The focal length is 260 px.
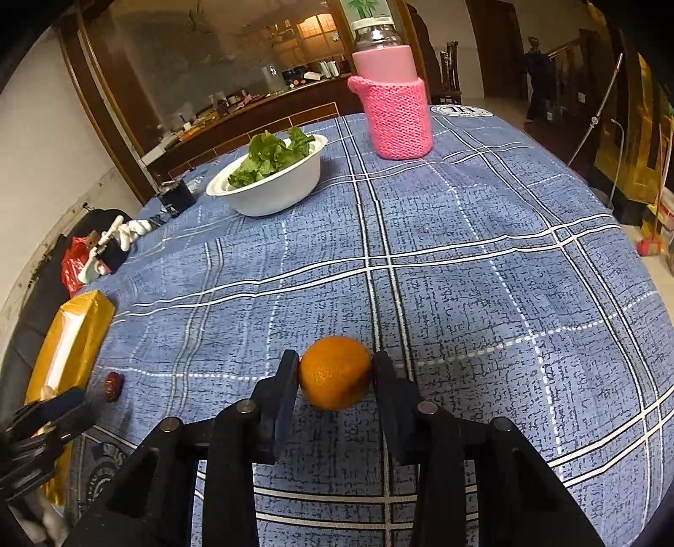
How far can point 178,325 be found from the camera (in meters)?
0.203

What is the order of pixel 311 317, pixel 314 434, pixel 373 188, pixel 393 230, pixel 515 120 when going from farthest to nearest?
pixel 515 120, pixel 373 188, pixel 393 230, pixel 311 317, pixel 314 434

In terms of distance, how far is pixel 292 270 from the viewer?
201 mm

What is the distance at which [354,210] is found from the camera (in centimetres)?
23.1

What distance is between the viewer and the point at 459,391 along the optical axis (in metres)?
0.111

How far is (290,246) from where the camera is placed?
0.223 metres

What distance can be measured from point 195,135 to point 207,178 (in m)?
0.799

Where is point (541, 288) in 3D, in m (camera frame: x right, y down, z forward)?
(0.132, -0.001, 0.125)

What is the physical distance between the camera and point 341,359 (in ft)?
0.355

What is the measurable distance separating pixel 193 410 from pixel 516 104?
4656mm

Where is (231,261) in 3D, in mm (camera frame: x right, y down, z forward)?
(-99, -28, 236)

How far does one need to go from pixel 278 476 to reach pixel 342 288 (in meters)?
0.125

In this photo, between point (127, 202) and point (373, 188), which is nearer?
point (373, 188)

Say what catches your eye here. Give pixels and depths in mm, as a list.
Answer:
- orange (335, 373): 105 mm

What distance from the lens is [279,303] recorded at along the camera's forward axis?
184 millimetres

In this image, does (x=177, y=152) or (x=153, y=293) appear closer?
(x=153, y=293)

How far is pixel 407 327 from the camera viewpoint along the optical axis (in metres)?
0.144

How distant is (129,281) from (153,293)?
0.320 ft
